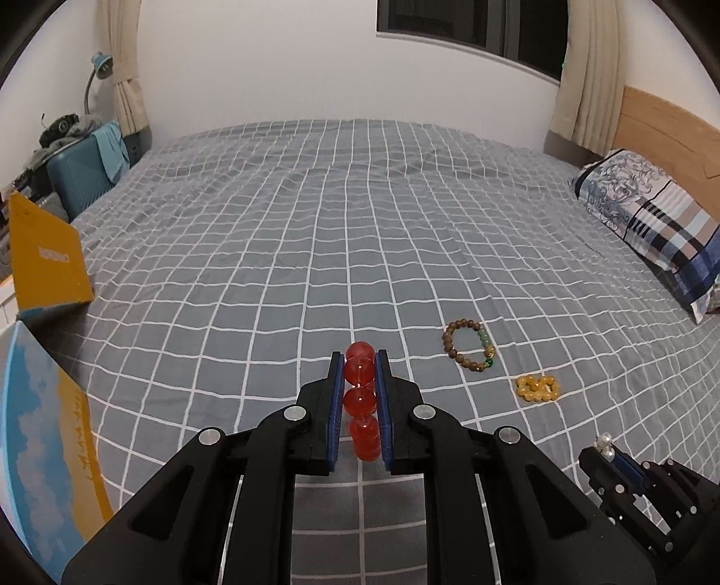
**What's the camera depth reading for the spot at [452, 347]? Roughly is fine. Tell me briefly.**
Depth: 26 centimetres.

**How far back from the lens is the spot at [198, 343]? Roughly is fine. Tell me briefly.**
Its depth is about 24 centimetres.

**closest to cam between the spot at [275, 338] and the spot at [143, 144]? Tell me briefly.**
The spot at [275, 338], by the look of it.

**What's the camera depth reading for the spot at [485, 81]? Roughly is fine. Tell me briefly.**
The camera is 74 centimetres from the spot at [485, 81].

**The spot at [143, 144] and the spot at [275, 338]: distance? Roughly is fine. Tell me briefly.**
Roughly 127 centimetres.

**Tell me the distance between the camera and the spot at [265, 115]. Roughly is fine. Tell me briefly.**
That's 84 centimetres.

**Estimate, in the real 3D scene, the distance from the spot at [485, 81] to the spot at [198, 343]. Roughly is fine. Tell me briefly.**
Somewhere around 120 centimetres.

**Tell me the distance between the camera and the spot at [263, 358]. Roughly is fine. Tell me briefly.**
It's 24 centimetres away.

